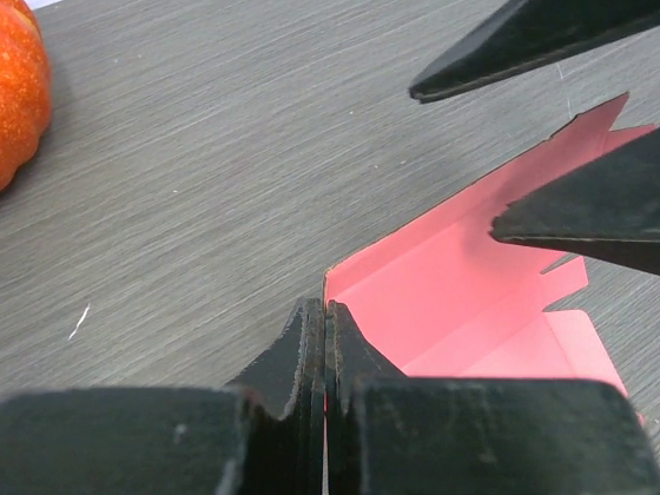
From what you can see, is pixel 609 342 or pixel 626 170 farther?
pixel 609 342

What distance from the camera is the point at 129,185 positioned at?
0.350 m

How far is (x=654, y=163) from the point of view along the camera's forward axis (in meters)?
0.137

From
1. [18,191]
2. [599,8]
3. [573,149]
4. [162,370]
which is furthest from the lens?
[18,191]

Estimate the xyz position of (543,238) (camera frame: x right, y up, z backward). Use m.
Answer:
(0.067, 0.003, -0.145)

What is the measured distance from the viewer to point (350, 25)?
0.430 metres

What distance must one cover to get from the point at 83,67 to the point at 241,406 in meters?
0.459

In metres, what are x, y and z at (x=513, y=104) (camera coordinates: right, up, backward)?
(0.153, 0.120, -0.386)

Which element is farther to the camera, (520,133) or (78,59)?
(78,59)

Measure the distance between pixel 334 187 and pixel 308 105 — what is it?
0.276ft

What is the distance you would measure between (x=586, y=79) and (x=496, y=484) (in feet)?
1.495

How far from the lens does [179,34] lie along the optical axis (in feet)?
1.393

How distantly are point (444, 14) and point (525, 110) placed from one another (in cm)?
13.0

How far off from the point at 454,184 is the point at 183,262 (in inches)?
8.10

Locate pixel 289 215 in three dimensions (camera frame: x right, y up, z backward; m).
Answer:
(-0.029, 0.023, -0.338)

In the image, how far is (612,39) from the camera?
94 millimetres

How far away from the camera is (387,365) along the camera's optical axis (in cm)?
9.4

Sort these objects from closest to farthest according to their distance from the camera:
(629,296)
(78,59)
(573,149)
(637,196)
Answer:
(637,196)
(573,149)
(629,296)
(78,59)

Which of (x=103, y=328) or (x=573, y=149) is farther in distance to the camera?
(x=103, y=328)

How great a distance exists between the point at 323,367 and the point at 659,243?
3.85 inches

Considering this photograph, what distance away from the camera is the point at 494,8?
1.442ft

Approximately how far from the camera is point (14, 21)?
0.304 metres

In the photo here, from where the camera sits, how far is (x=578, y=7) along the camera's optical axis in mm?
93
